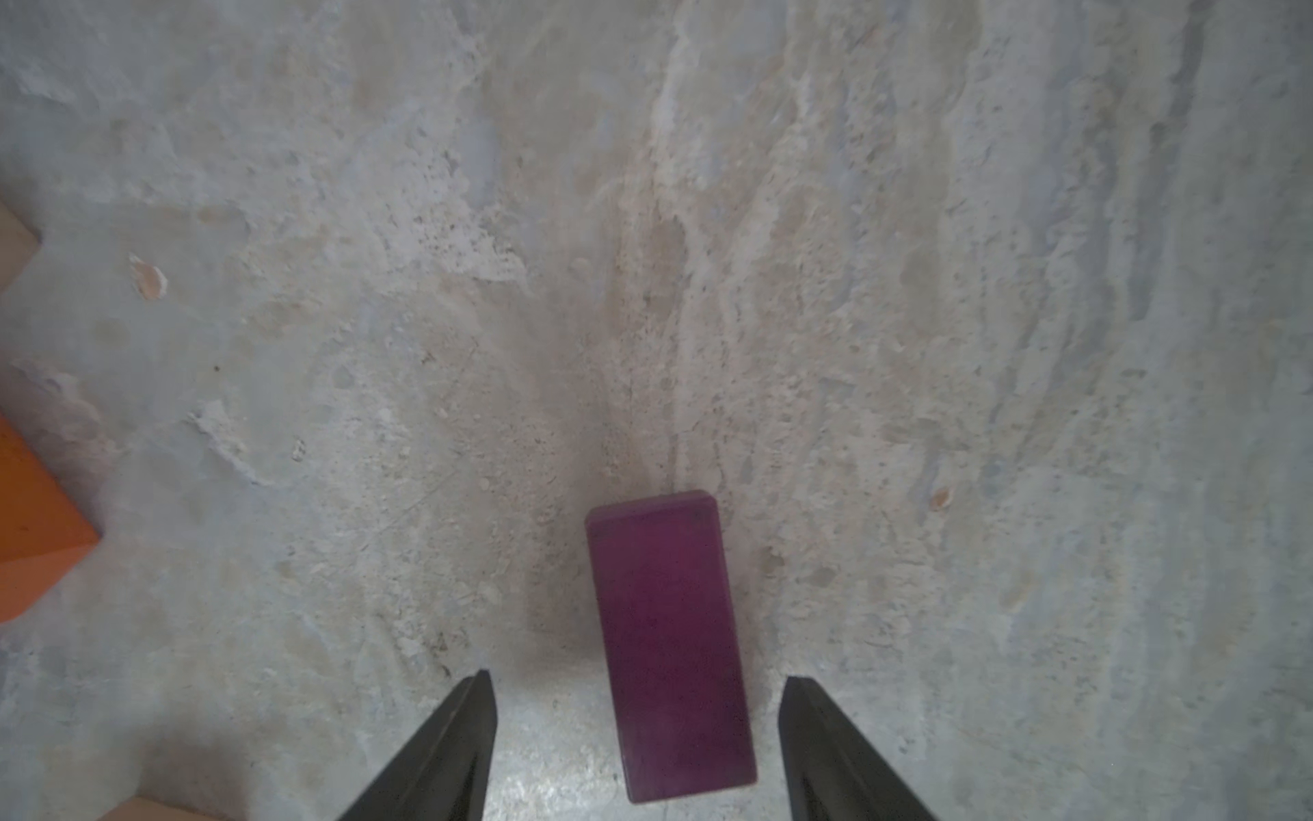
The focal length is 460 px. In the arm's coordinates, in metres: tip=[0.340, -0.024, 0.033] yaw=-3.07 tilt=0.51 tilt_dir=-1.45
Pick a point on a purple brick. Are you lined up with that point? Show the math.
Purple brick: at (670, 640)
Spot straight below the gripper: (642, 686)
Error right in the image ≈ 0.006 m
Error up in the image ≈ 0.009 m
Image right, in the arm's axes = (cos(yaw), sin(yaw)) = (cos(-3.07), sin(-3.07)) = (-0.997, -0.072)
Image up, in the arm's axes = (-sin(yaw), cos(yaw)) = (0.072, -0.997)
Move = error right × image right + error up × image up = 0.006 × (-0.997, -0.072) + 0.009 × (0.072, -0.997) = (-0.005, -0.009) m
Goal = tip + move = (0.340, -0.024) + (-0.005, -0.009) = (0.335, -0.033) m
Distance to move = √((-0.005)² + (-0.009)²) = 0.010 m
Lined up (within 0.02 m)? 0.010 < 0.02, so yes
